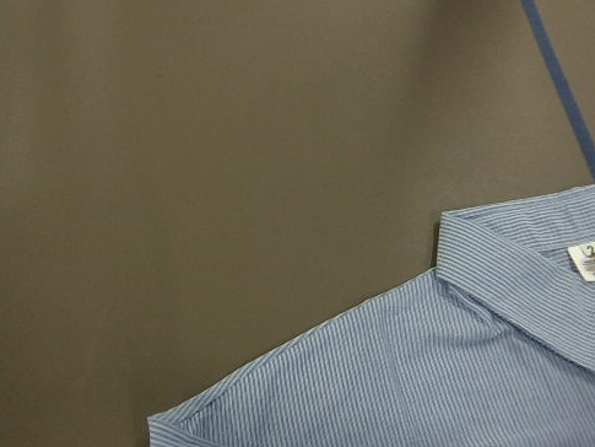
- I'd like the distance from the camera to point (141,181). I need it in centimeters. Number only.
= 36.1
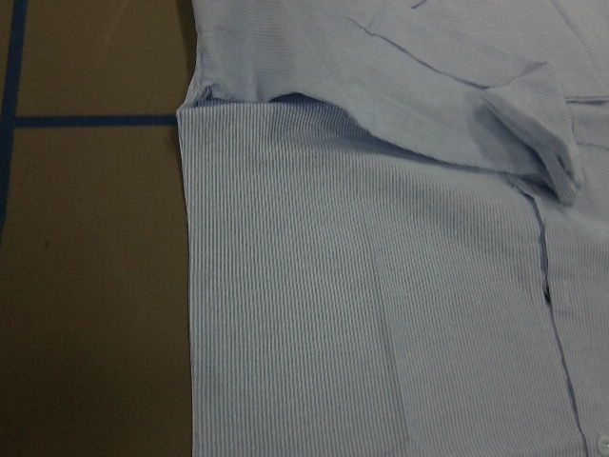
- I'd like the distance from the camera to point (542,193). I need it in centimeters. Number only.
= 37.0
